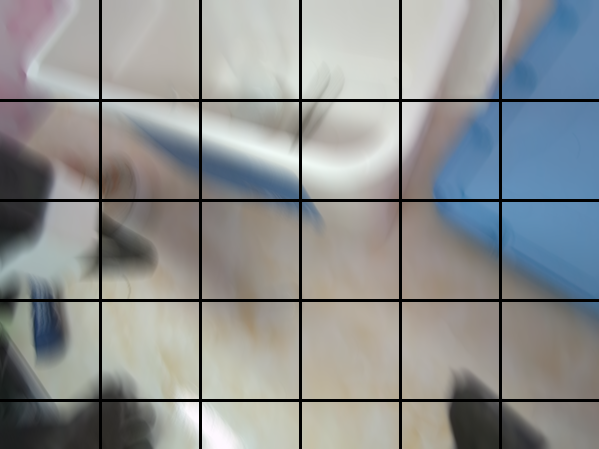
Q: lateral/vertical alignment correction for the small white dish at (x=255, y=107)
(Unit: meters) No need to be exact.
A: Move the gripper 0.03 m to the left and 0.01 m up.
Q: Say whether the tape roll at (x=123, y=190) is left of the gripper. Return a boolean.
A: true
